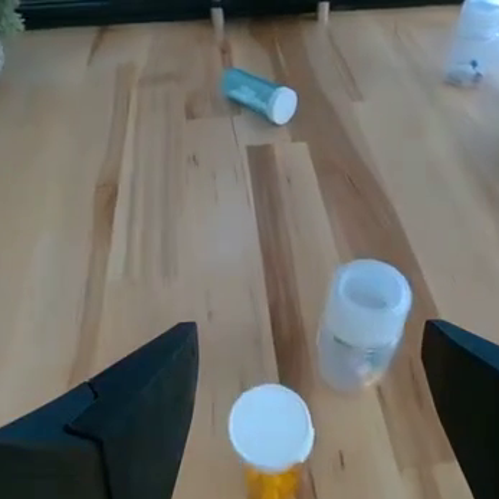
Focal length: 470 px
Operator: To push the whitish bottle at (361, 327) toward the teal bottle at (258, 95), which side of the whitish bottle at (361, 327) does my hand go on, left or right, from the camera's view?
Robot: Right
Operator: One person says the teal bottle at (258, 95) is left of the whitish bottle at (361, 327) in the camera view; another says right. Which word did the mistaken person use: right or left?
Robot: Right
